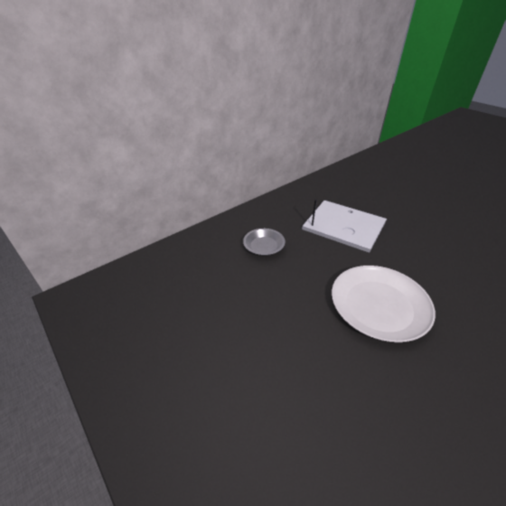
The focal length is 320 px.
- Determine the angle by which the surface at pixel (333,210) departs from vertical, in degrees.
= 90
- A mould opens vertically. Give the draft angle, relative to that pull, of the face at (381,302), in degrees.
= 90
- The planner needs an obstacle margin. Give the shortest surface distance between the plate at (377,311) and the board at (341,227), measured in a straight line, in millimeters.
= 54
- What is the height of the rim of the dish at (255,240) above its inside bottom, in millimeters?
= 10
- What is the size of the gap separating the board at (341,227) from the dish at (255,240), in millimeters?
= 56
